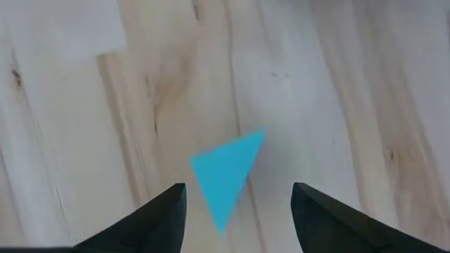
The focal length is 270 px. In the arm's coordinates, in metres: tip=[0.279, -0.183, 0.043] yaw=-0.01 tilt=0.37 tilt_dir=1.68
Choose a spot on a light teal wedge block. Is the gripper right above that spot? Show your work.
Light teal wedge block: pixel (227, 176)
Spot straight below the gripper: (238, 180)
Error right in the picture: about -0.007 m
Error up in the picture: about 0.002 m
Picture right, in the arm's axes = (cos(yaw), sin(yaw)) = (cos(-0.01), sin(-0.01)) = (1.000, -0.010)
Picture up, in the arm's axes = (-sin(yaw), cos(yaw)) = (0.010, 1.000)
Move = error right * picture right + error up * picture up = -0.007 * (1.000, -0.010) + 0.002 * (0.010, 1.000) = (-0.007, 0.002) m
Goal = tip + move = (0.279, -0.183) + (-0.007, 0.002) = (0.272, -0.181) m
Length of the move = sqrt((-0.007)^2 + 0.002^2) = 0.007 m
Lined up (within 0.02 m)? 0.007 < 0.02, so yes
